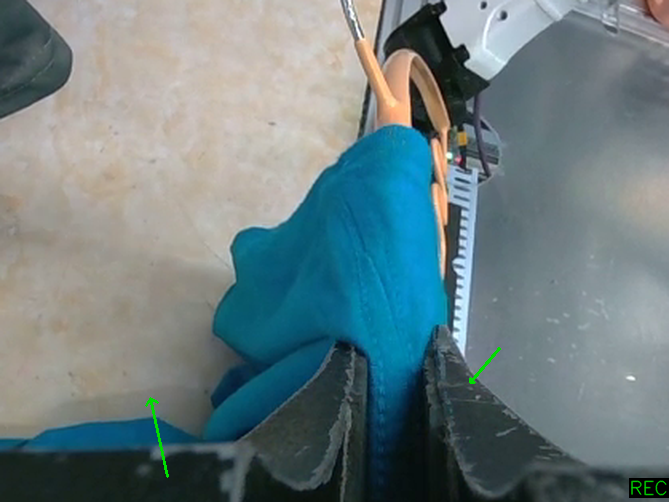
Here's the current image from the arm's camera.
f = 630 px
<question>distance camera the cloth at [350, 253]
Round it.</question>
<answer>14 centimetres</answer>
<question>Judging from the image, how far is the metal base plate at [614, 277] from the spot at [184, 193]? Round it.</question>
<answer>45 centimetres</answer>
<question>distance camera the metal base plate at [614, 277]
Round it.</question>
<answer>65 centimetres</answer>
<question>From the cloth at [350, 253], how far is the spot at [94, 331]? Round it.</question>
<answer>42 centimetres</answer>
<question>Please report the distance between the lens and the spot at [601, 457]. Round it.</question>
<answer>57 centimetres</answer>
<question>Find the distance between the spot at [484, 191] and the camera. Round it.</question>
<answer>65 centimetres</answer>
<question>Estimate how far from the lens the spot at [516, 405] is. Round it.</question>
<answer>57 centimetres</answer>
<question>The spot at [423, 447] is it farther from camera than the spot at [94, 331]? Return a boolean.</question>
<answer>false</answer>
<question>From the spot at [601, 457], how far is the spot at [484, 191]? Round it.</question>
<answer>29 centimetres</answer>
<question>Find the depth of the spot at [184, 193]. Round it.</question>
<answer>57 centimetres</answer>
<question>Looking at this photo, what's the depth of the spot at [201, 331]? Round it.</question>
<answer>53 centimetres</answer>
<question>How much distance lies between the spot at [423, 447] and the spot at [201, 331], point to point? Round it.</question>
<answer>44 centimetres</answer>
